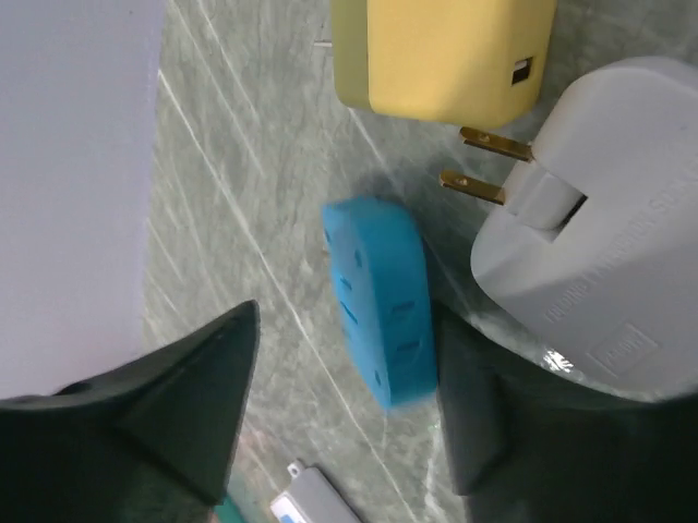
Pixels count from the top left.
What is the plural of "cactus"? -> Cacti or cactuses
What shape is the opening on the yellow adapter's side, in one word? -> Rectangular
Looking at the fingertips, which is closer: the grey plug at (610,241) or the blue plug at (380,300)? -> the blue plug
Does the extended centerline of the gripper come within 40 millimeters of the yellow adapter at (442,55)? Write 1 for yes and 0 for no. -> 0
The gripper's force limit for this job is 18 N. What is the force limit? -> 18 N
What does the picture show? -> Two dark gripper fingers are on either side of a blue plug adapter on a grey streaked surface, with yellow and white adapters nearby.
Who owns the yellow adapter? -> I can't tell who owns it from the photo.
